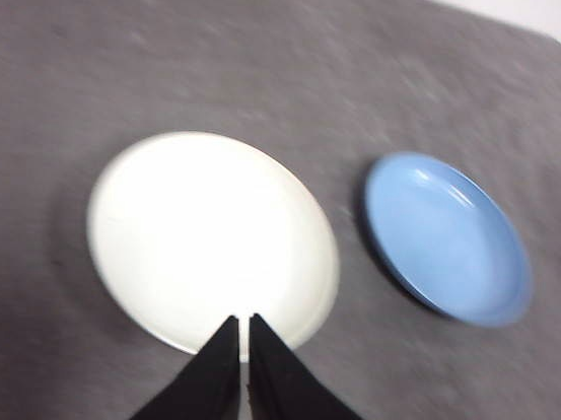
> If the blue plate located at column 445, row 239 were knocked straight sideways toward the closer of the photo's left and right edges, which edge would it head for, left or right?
right
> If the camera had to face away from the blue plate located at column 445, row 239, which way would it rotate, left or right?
left
